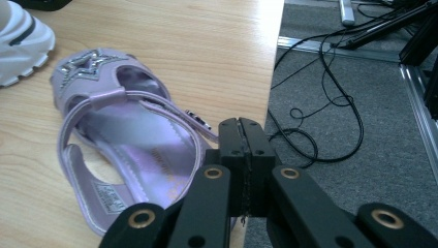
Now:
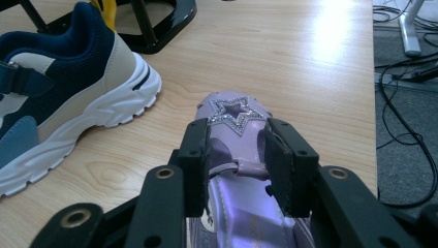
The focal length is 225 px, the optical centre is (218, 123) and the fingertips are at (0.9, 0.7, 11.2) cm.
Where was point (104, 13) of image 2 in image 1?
out of view
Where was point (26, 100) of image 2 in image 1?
out of view
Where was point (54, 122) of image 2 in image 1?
out of view
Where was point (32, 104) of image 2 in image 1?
out of view
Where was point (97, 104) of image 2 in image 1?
out of view
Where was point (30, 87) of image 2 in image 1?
out of view
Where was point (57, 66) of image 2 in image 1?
out of view
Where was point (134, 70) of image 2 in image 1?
[9, 21]
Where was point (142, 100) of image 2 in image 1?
[26, 58]
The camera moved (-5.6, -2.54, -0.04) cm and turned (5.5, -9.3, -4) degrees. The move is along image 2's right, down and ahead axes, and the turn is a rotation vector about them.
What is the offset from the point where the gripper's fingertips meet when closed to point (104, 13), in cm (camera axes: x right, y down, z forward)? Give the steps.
Match in image 1: out of view, so can't triangulate
Estimated depth ~ 20.0 cm
Right of the camera = (x - centre x) * depth / focal length = (104 - 218) * 20.0 / 225 = -10.1 cm
Down from the camera = (y - centre y) * depth / focal length = (13 - 123) * 20.0 / 225 = -9.8 cm
From the fingertips = (right, down, depth) - fingertips = (-10.1, -9.8, 20.0) - (0.9, 0.7, 11.2) = (-11.0, -10.5, 8.8) cm
Is that point where the fingertips would close? no
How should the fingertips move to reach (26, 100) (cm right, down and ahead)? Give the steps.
Match in image 1: out of view, so can't triangulate
Estimated depth ~ 17.5 cm
Right of the camera ~ -15.1 cm
Down from the camera ~ -1.8 cm
From the fingertips = (right, down, depth) - fingertips = (-15.1, -1.8, 17.5) - (0.9, 0.7, 11.2) = (-16.0, -2.5, 6.3) cm
Is that point where the fingertips would close? no
